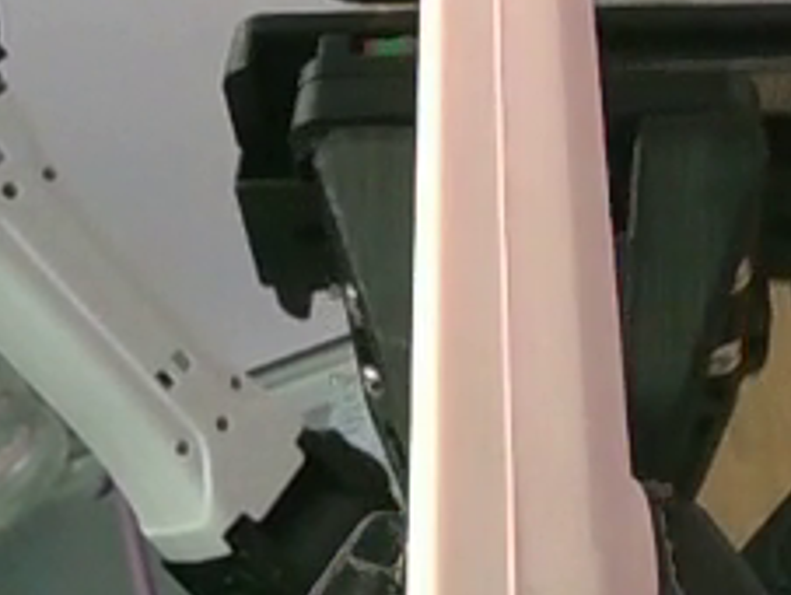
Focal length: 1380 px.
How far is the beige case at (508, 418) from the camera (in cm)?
7.2
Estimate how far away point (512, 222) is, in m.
0.081
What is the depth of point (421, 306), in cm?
7.9
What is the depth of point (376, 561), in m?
0.084
